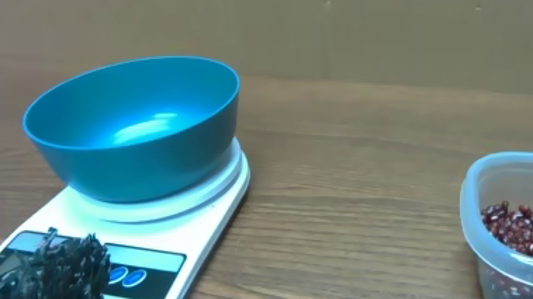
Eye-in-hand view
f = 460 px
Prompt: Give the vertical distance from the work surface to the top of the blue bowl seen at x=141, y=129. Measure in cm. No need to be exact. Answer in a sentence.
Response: It reaches 10 cm.

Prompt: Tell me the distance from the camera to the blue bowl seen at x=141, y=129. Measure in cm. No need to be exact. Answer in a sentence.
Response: The camera is 44 cm from the blue bowl seen at x=141, y=129.

